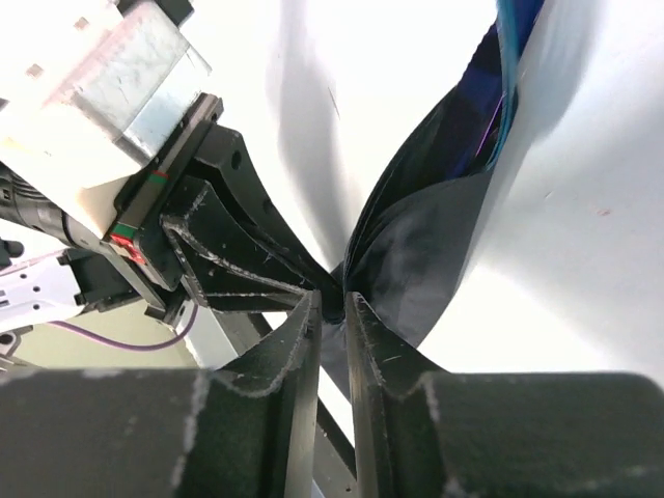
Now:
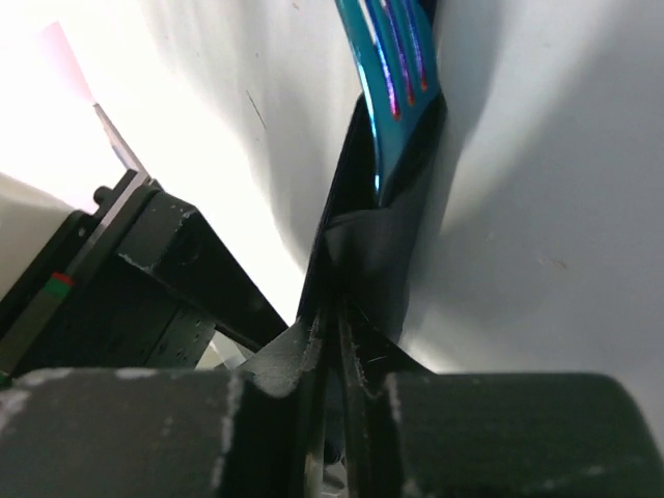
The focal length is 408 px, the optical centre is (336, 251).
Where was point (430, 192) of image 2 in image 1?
[502, 165]
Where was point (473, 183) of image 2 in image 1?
[544, 155]
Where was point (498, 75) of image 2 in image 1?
[578, 74]
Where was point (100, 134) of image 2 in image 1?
hidden
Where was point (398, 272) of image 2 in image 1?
[462, 234]
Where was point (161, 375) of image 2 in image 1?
on the gripper
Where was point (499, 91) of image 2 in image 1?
[577, 85]
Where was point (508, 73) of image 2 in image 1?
[587, 72]
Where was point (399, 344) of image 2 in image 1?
on the gripper
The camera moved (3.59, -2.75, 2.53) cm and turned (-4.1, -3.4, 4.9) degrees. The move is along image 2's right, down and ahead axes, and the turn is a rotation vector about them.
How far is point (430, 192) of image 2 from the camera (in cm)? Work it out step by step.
Match in image 1: (502, 165)
Lens distortion: small
With the camera's turn undone = (502, 165) rotated by (4.1, 3.4, -4.9) degrees = (525, 116)
Parallax in x = 525 - 430 = 95 px
Pixels from centre = 525 - 336 = 189 px
Depth = (focal length * move right - pixels from centre * move ahead) / parallax = (408 * 3.59 - 189 * 2.53) / 95 = (1464.72 - 478.17) / 95 = 986.55 / 95 = 10.4 cm
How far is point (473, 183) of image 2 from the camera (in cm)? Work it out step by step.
Match in image 1: (544, 155)
Lens distortion: small
With the camera's turn undone = (544, 155) rotated by (4.1, 3.4, -4.9) degrees = (570, 100)
Parallax in x = 570 - 473 = 97 px
Pixels from centre = 570 - 336 = 234 px
Depth = (focal length * move right - pixels from centre * move ahead) / parallax = (408 * 3.59 - 234 * 2.53) / 97 = (1464.72 - 592.02) / 97 = 872.7 / 97 = 9.0 cm
